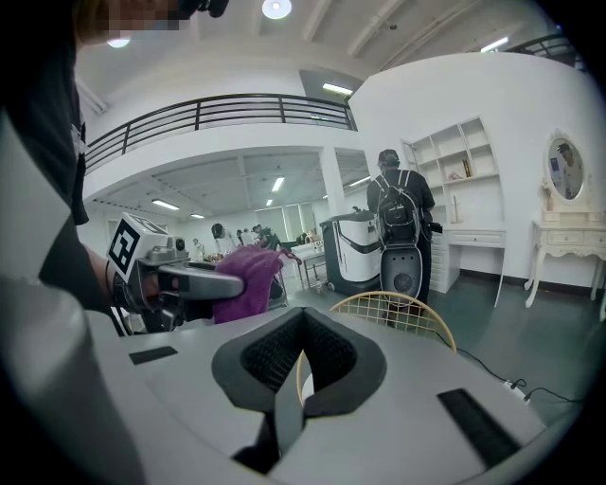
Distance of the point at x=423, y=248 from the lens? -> 1.01 meters
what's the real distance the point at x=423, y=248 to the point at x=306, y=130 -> 2.54 meters
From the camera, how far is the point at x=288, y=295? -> 2.25 meters
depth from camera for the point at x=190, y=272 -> 0.13 meters
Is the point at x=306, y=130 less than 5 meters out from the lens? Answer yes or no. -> yes
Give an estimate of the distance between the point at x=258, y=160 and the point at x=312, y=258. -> 2.41 meters
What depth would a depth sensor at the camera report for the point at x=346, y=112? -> 2.74 meters
